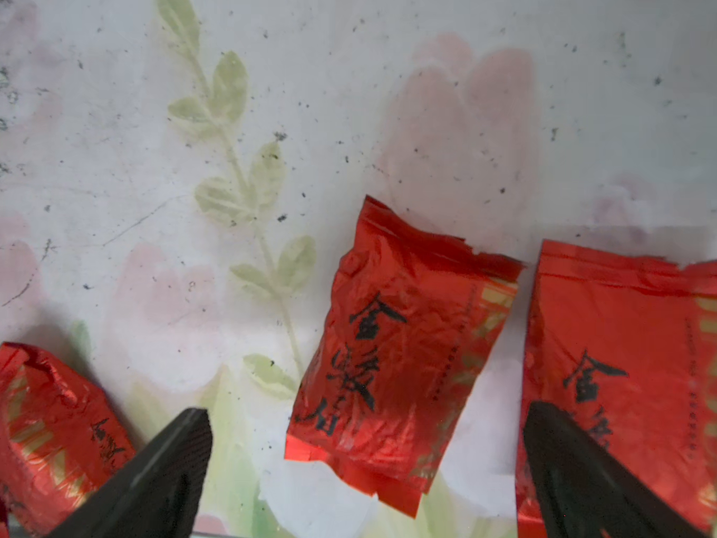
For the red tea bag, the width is 5.0 cm.
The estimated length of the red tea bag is 8.7 cm.
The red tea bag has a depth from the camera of 11.0 cm.
